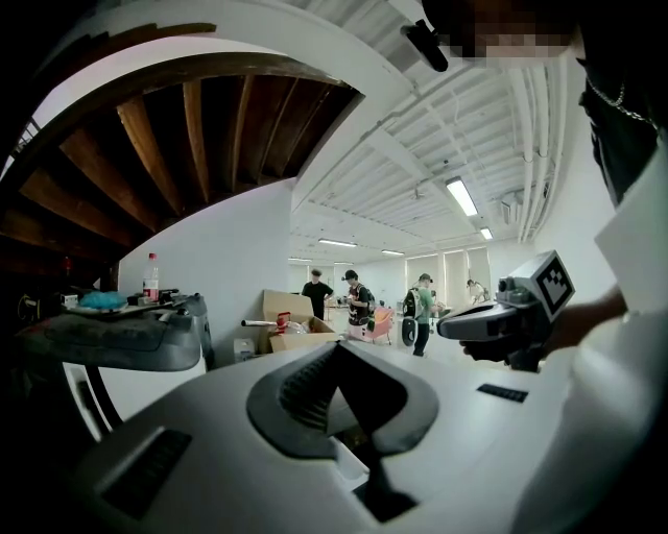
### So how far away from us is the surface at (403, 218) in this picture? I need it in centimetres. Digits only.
331.9

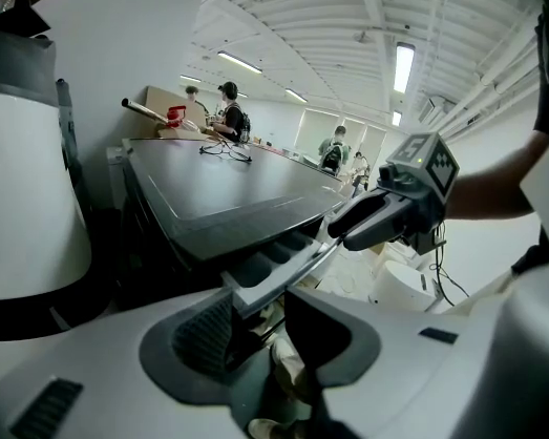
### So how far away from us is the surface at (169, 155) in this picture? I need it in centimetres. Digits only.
28.6

